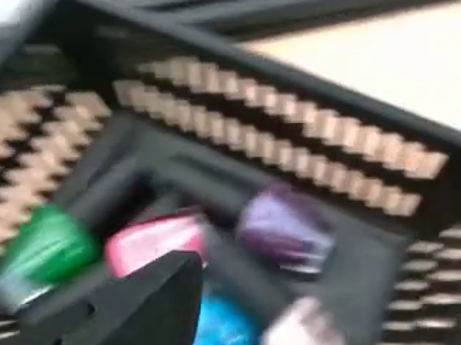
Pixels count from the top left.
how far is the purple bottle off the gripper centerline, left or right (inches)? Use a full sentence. Measured sideways from the fingers, the position of the purple bottle is 0.6 inches to the left.
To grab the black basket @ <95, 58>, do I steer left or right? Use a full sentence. To line up with the black basket @ <95, 58>, the gripper must shift left.
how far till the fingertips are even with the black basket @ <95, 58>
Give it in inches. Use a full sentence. Depth-wise, along the approach, the black basket @ <95, 58> lies in front of the fingers by 3.0 inches.
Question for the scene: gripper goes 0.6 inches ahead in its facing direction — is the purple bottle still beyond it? Yep.
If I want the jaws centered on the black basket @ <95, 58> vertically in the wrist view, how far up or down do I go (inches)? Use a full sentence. In the tool frame, the up-or-down offset from the tool line to the black basket @ <95, 58> is 1.6 inches up.
